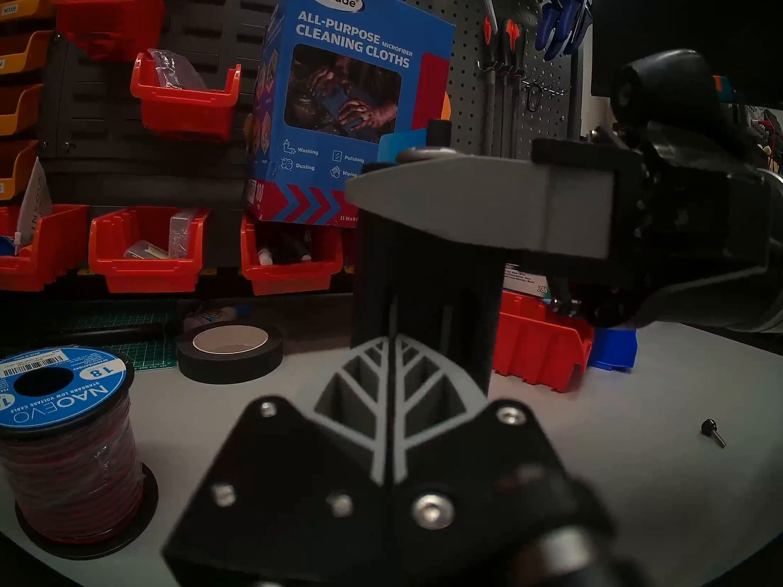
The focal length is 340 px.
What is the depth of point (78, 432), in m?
0.125
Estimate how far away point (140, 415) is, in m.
0.253
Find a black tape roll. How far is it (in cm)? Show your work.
Pixel: (226, 351)
Edge pixels: (177, 356), (282, 347)
Size in pixels = sqrt((282 - 177)**2 + (356 - 347)**2) = 105 px
Real size ~ 10.5 cm
Distance from the camera = focal length * real size / size in pixels = 340 * 10.5 / 105 = 34.0 cm
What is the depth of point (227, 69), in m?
0.455
